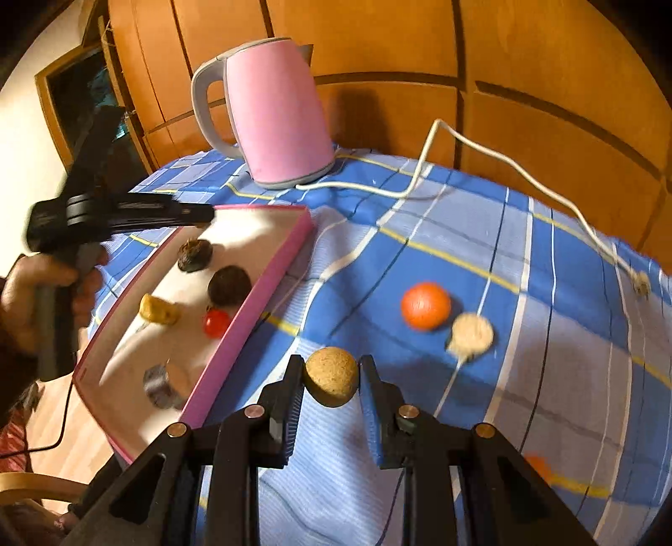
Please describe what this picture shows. The picture shows a table covered with a blue checked cloth, on which there are a pink kettle, a white cable, a pink-rimmed tray of small items and some loose round objects, with a black gripper in the foreground and a hand holding a black device at the left.
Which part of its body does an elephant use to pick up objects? Its trunk
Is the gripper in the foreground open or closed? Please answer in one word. Closed
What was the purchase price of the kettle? The price of the kettle cannot be determined from the photo.
dist the pink kettle at (281, 114) to the orange fruit at (425, 305), in cm? Roughly is fine. Number only. 31
Range to the point at (192, 254), in cm? Roughly is fine. Number only. 27
From the camera, how far is the surface at (502, 368), in cm? Roughly is fine. Number only. 16
